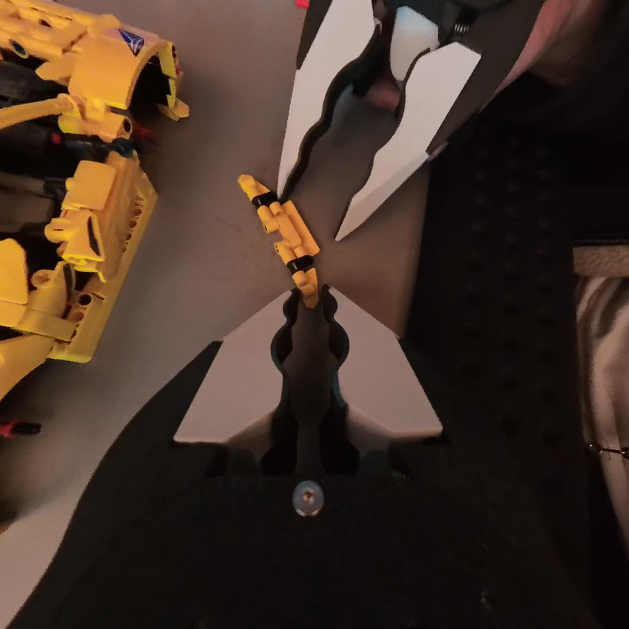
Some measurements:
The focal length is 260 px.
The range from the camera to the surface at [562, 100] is nineteen centimetres.
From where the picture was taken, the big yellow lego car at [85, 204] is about eleven centimetres away.
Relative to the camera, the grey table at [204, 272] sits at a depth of fifteen centimetres.
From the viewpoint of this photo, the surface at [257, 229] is sixteen centimetres away.
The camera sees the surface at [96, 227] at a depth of eleven centimetres.
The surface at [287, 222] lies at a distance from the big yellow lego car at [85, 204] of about nine centimetres.
